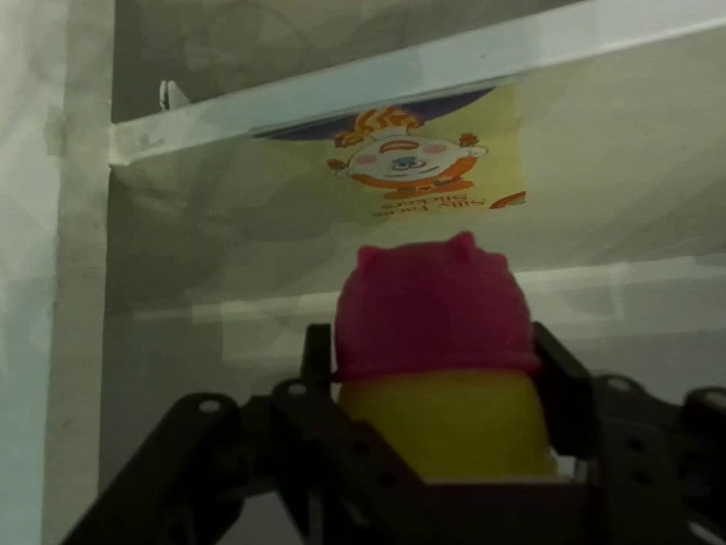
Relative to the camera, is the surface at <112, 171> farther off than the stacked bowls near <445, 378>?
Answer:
Yes.
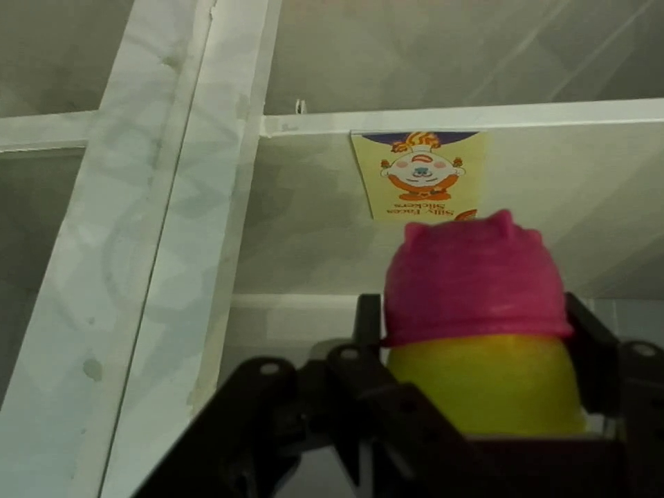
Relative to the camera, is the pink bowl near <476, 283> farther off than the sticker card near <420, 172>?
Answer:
No.
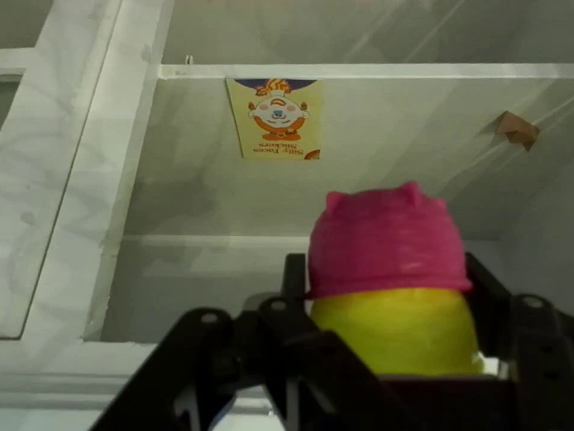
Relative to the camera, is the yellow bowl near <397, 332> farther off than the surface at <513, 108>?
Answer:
No.
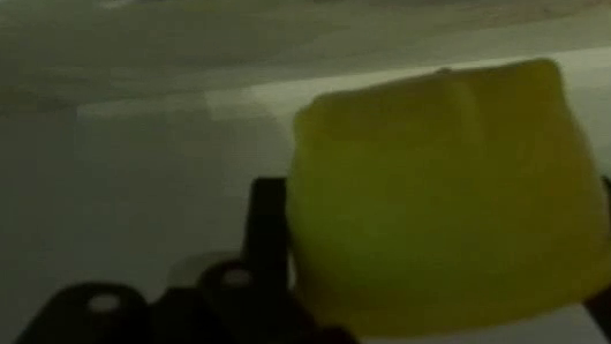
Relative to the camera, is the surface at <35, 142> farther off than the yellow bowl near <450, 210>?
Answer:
Yes.
